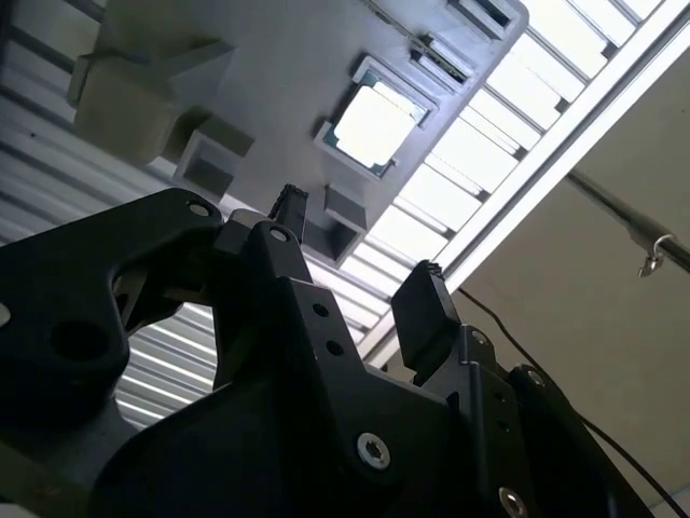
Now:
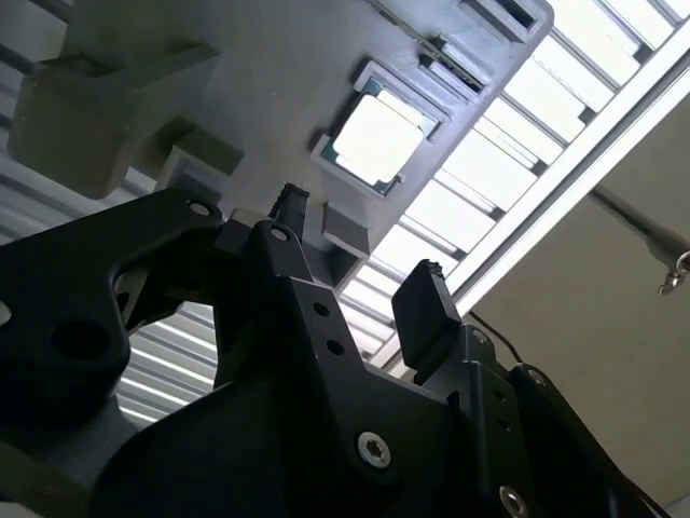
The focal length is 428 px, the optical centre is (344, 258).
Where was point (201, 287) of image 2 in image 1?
on the gripper
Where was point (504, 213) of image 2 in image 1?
[489, 195]
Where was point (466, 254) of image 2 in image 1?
[455, 233]
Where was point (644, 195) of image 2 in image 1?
[637, 192]
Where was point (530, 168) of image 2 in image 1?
[512, 154]
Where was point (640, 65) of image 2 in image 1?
[608, 60]
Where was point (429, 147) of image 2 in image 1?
[420, 133]
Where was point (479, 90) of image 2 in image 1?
[462, 81]
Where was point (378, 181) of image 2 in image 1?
[375, 164]
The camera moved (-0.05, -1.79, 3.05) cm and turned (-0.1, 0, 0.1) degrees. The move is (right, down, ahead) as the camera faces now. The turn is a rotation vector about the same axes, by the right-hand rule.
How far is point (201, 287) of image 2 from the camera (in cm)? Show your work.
In image 1: it moves with the camera, so can't triangulate
Depth ≈ 10.5 cm
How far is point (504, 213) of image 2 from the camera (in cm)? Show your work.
In image 1: (489, 195)
Lens distortion: small
Corrected for the turn = (489, 195) rotated by (0.1, 0, -0.1) degrees = (489, 194)
Parallax in y = 194 - 213 = -19 px
Pixels from centre = 194 - 258 = -64 px
Depth = (focal length * move down - pixels from centre * move ahead) / parallax = (428 * (-1.79) - (-64) * 3.05) / (-19) = (-766.12 - (-195.2)) / (-19) = -570.92 / (-19) = 30.0 cm
